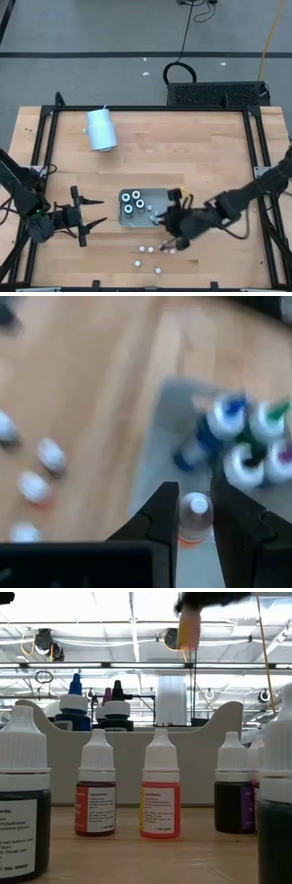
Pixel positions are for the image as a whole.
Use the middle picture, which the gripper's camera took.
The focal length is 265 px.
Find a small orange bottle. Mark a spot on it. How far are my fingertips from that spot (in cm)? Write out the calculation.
Where the fingertips would meet: at (194, 487), depth ≈ 10.9 cm
Small orange bottle: at (193, 516), depth ≈ 9.7 cm
Ahead = object depth - fingertip depth = 9.7 - 10.9 = -1.2 cm
Right of the fingertips ≈ -0.1 cm
Down from the fingertips ≈ 0.9 cm
Distance = sqrt(ahead^2 + right^2 + down^2) = sqrt((-1.2)^2 + (-0.1)^2 + 0.9^2) = 1.5 cm
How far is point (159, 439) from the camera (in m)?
0.295
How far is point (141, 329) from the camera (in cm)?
37.6
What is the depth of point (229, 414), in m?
0.214
